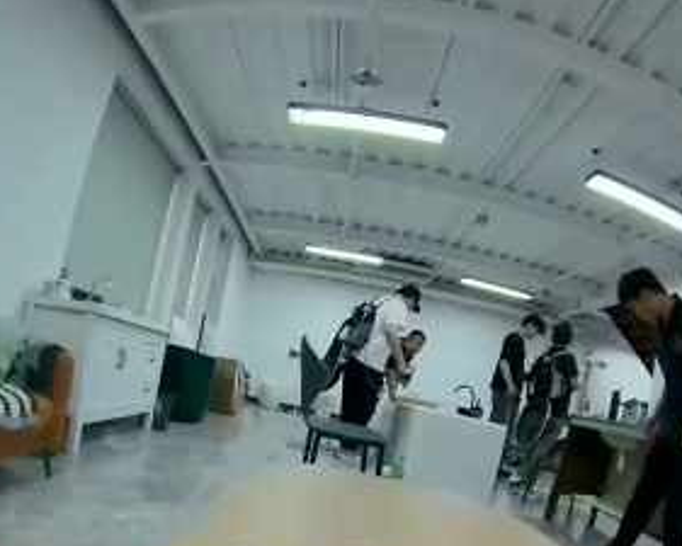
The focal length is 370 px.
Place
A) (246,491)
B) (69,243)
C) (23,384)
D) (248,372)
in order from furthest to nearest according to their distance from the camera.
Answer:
(248,372) > (69,243) > (23,384) > (246,491)

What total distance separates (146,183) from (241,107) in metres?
1.086

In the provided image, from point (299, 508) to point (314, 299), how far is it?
4479mm

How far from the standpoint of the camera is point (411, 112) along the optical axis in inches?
123.81

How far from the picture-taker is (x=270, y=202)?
16.094 feet

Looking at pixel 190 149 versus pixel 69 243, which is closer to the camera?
pixel 69 243

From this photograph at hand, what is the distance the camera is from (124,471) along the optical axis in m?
1.344

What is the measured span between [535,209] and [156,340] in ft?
12.533

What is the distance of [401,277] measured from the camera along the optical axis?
16.553 ft

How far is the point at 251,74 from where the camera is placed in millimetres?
2905

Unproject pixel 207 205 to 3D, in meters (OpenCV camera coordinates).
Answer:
(-1.578, -0.887, 4.409)

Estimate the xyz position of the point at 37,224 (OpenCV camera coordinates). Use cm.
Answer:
(-161.7, -38.3, 165.0)

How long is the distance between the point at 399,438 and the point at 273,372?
2.209 m

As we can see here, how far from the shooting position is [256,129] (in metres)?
3.623

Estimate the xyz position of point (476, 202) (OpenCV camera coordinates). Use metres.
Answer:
(1.406, -0.758, 3.999)

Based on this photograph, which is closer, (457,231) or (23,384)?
(23,384)

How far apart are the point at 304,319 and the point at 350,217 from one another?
1482 mm

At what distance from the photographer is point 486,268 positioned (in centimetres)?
517.4

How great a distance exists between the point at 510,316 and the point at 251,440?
3.981 m

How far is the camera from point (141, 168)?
2.996 meters

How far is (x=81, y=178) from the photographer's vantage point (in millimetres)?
2014

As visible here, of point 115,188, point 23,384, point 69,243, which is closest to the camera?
point 23,384
